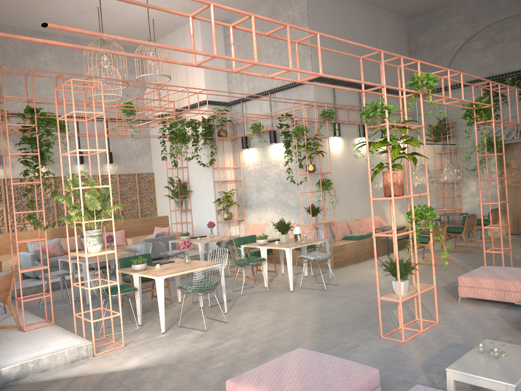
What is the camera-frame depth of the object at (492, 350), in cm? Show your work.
Edges: (477, 348), (506, 352)
Physical size parallel to the image plane ≈ 24.7 cm
Size in the image = √((506 − 477)² + (352 − 348)²) = 29 px
Focal length ≈ 450 px
Depth = focal length × physical size / size in the image = 450 × 24.7 / 29 = 383.3 cm
